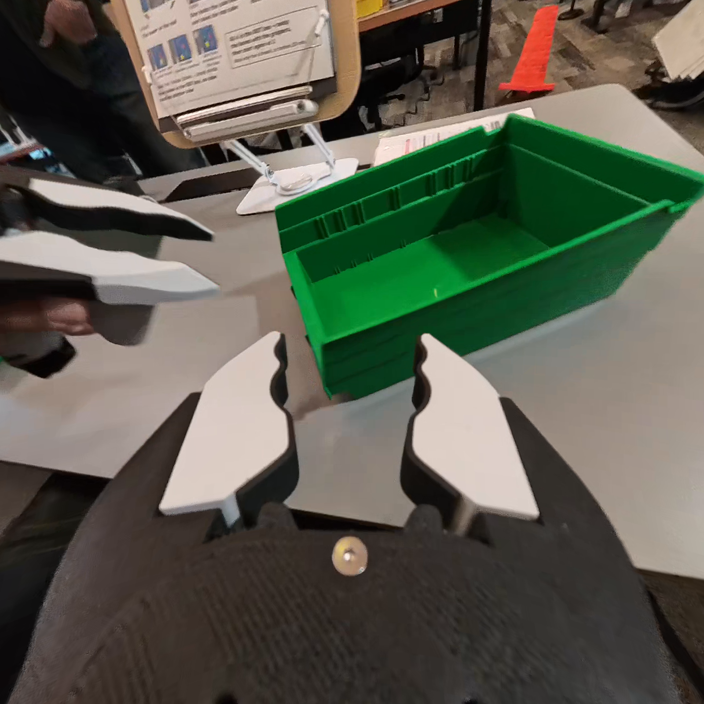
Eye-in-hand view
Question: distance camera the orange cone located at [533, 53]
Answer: 2134 mm

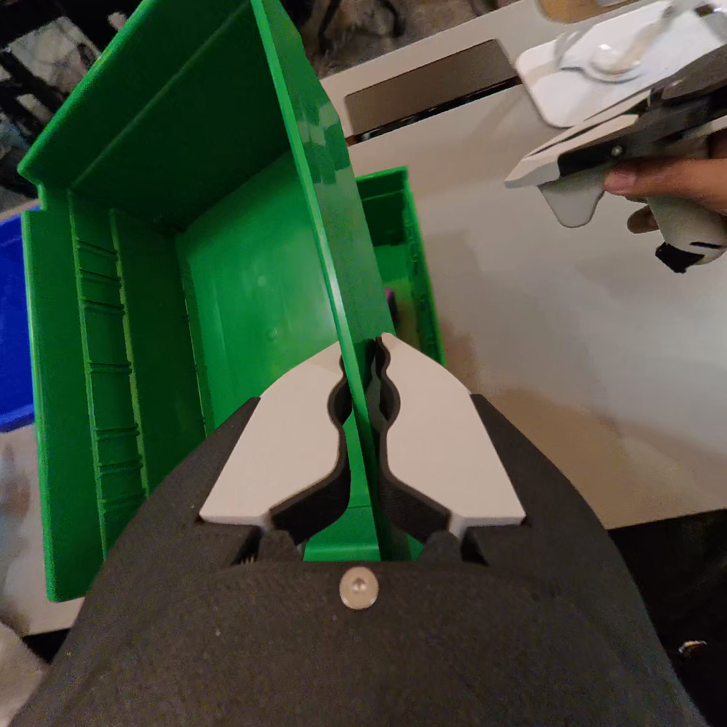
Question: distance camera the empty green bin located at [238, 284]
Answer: 258 mm

